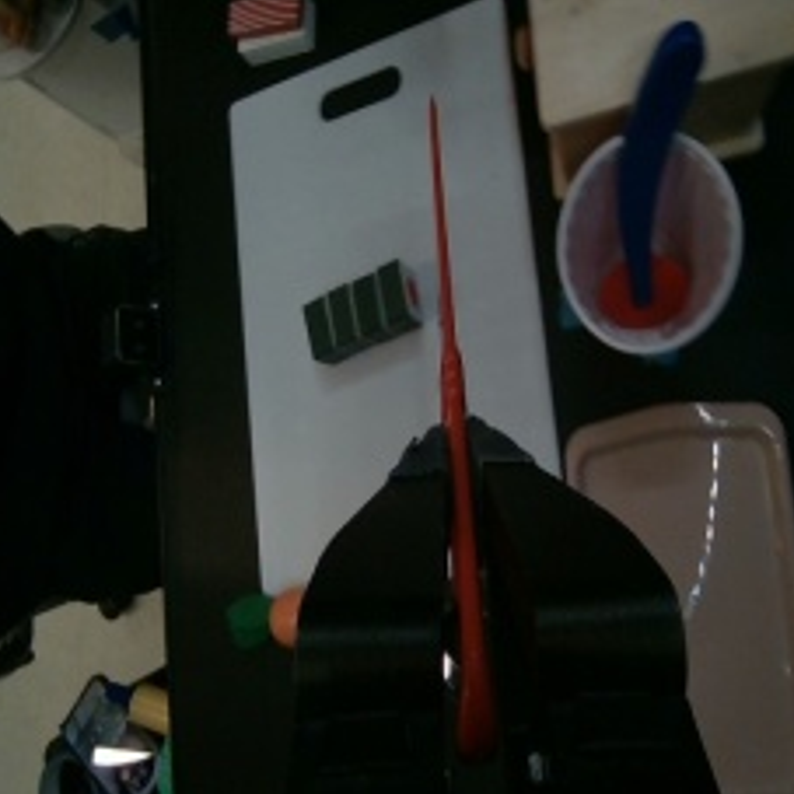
The blue knife lies at roughly 30 cm from the camera.
The real-world length of the roll comes to approximately 9 cm.
Comparing the roll with the cup, the nearer to the camera is the cup.
